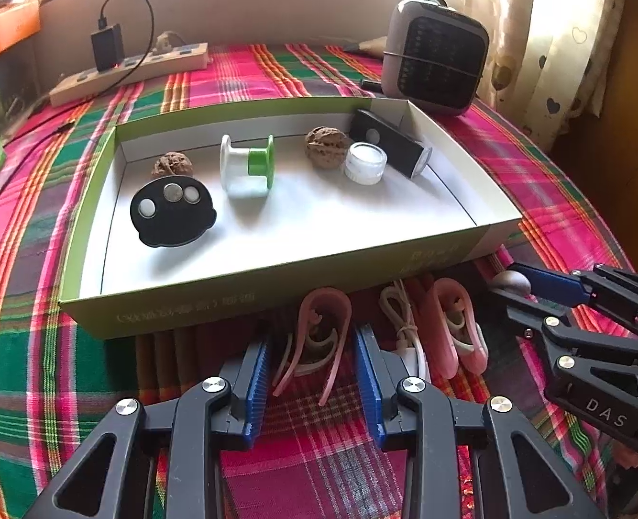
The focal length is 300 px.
1. Say the depth of the spot at pixel (412, 72). Tell me briefly.
25.6 centimetres, roughly.
2. Can you tell how far the spot at pixel (386, 270) is from the camera? Answer in a sentence.
It's 13.2 centimetres away.
3. If I'm looking through this camera, how far away is the spot at pixel (359, 91)? Tell me briefly.
Around 30.0 centimetres.
4. Find the distance between the spot at pixel (386, 270) and the spot at pixel (270, 496). Tell me briefly.
Roughly 11.0 centimetres in a straight line.
5. Estimate how far from the lens the spot at pixel (316, 60) is. Tell me briefly.
Approximately 37.7 centimetres.
6. How far is the spot at pixel (355, 189) from where the picture was taken? Tell me briefly.
Depth: 18.9 centimetres.
7. What's the depth of the spot at pixel (138, 386) in this frame? Tell me briefly.
About 10.2 centimetres from the camera.
8. Camera-to-spot at pixel (270, 496) range? Tell me briefly.
8.5 centimetres.
